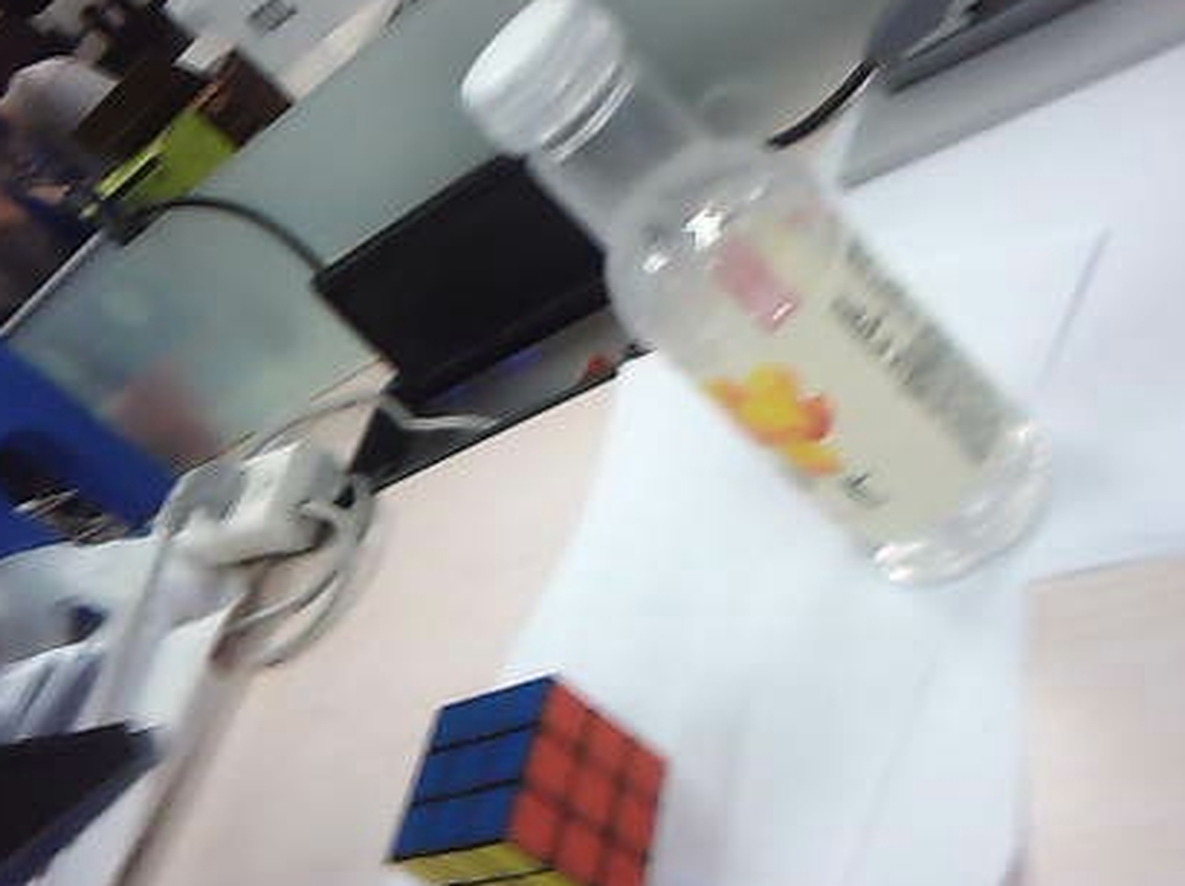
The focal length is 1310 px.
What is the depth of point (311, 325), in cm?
90.2
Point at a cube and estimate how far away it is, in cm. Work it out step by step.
Pixel: (531, 803)
Endpoints: (429, 738), (644, 884)
Span in the image = sqrt((644 - 429)^2 + (884 - 738)^2) = 260 px
True span ≈ 8.4 cm
Distance = focal length * true span / span in the image = 1310 * 8.4 / 260 = 42.3 cm
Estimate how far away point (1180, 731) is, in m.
0.315
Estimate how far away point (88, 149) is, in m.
1.131
